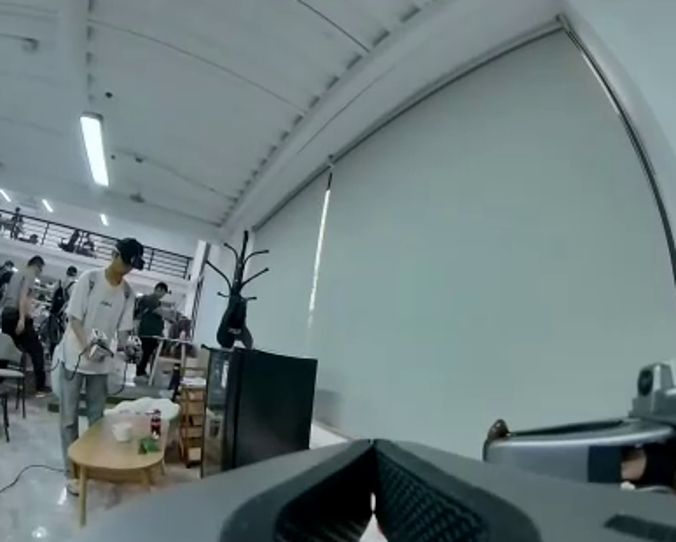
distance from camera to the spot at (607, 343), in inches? The depth is 19 in.
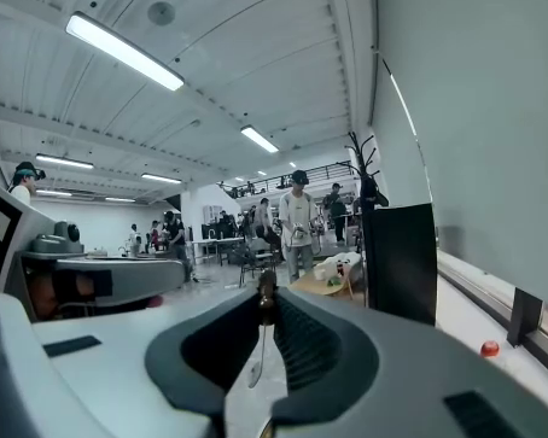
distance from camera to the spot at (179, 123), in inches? The depth is 99 in.
